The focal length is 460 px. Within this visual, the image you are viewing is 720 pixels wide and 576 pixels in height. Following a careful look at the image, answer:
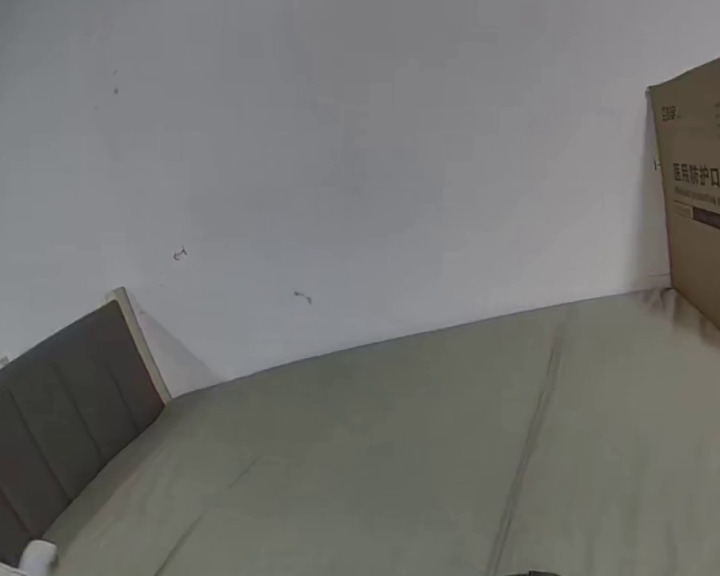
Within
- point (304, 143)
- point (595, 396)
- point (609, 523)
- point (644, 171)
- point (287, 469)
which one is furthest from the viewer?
point (304, 143)

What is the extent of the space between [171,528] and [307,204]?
2.546 feet

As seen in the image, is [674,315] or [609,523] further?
[674,315]

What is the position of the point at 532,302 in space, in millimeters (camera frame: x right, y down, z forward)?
(413, 28, 1047)

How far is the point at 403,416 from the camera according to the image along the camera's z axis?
735mm

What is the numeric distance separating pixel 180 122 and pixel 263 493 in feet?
3.258

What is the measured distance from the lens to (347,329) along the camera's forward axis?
47.23 inches

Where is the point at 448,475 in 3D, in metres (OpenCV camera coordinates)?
(0.104, 0.235, 0.533)

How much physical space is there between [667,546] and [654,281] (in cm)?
83.4

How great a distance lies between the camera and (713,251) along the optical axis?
64.9cm

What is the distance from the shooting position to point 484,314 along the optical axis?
1.090 metres

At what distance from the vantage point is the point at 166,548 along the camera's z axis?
1.973 ft

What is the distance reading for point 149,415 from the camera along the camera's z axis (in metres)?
1.297

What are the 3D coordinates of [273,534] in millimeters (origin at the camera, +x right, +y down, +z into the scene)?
(-133, 308, 542)

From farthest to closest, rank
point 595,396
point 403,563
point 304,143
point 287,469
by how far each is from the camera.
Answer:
point 304,143 > point 287,469 > point 595,396 > point 403,563

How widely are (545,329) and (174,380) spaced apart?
44.70 inches

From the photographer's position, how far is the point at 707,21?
757 millimetres

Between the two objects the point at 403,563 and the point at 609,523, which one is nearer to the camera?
the point at 609,523

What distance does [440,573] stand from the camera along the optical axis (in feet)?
1.245

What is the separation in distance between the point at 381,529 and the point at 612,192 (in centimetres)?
88.1

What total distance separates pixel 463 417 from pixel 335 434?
0.744 ft

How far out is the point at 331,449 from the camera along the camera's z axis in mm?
709

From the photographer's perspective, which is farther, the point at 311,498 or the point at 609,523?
the point at 311,498
